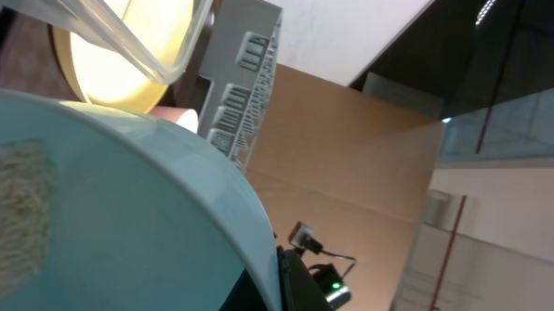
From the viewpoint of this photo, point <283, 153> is 111.6 cm away.
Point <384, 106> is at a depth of 113.9 cm.
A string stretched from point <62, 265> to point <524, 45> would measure 200.0 cm.
